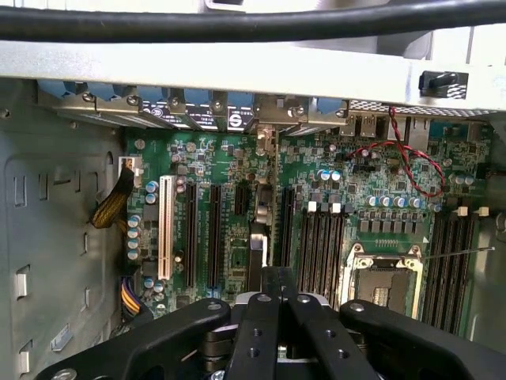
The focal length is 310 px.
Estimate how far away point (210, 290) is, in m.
0.275
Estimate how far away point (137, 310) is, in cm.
22.8
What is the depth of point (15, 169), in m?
0.133
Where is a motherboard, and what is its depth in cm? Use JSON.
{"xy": [326, 205], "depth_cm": 25.6}
